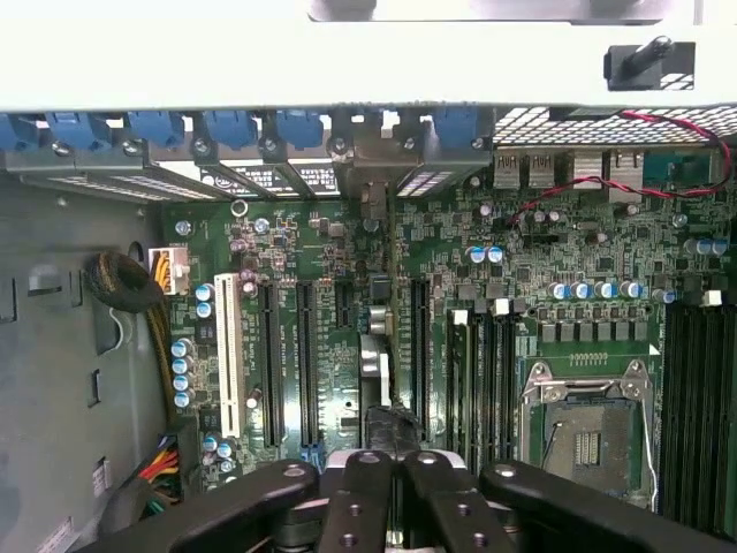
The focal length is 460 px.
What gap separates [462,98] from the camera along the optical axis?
0.093 meters

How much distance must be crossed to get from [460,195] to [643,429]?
0.170 m

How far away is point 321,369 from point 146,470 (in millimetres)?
96

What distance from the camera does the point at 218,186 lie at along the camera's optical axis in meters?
0.188

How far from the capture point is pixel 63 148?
0.424 ft

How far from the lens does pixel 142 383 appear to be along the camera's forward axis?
0.227 meters

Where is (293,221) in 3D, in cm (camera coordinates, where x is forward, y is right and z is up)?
(24.3, -4.0, 3.2)

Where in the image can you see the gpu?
[377, 366]

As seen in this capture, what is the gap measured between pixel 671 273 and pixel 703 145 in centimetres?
7.2

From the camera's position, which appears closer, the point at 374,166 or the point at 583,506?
the point at 583,506

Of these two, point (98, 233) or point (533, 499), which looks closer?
point (533, 499)

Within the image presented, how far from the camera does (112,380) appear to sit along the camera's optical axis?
201 mm

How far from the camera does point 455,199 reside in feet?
0.800

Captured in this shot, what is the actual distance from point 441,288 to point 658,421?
14.7 centimetres

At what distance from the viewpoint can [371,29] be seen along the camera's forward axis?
91mm

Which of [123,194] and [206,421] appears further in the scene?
[206,421]

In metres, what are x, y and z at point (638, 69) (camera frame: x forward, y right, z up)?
(0.094, 0.057, 0.045)

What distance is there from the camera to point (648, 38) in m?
0.094
